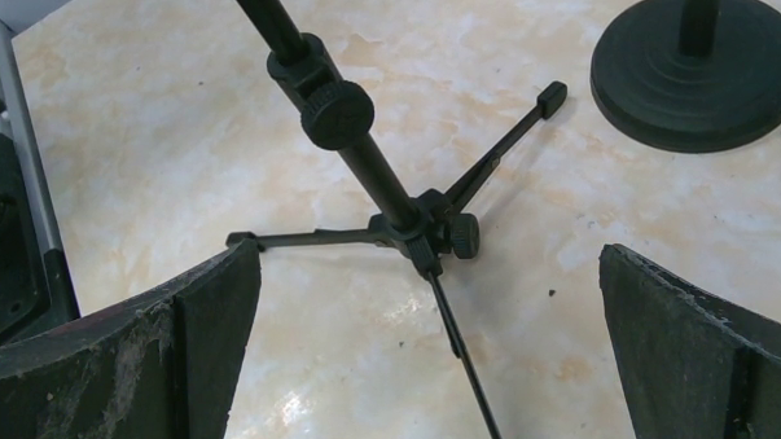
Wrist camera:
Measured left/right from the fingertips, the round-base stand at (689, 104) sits 0.131 metres to the right.
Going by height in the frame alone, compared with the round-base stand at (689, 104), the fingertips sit lower.
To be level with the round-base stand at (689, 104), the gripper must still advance 0.135 metres.
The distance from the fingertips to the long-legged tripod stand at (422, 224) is 0.105 metres.
